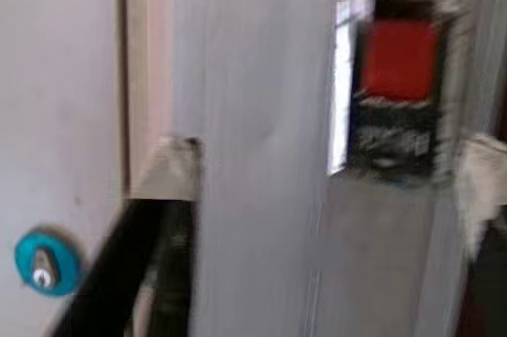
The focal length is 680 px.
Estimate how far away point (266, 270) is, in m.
0.17
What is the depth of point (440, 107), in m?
0.14
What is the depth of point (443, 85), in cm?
14.1
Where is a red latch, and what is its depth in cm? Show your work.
Pixel: (400, 58)
Endpoints: (395, 102), (404, 19)
Apparent span = √((404 - 395)² + (102 - 19)²) = 83 px
True span ≈ 1.7 cm
Depth = focal length · true span / apparent span = 680 · 1.7 / 83 = 13.9 cm
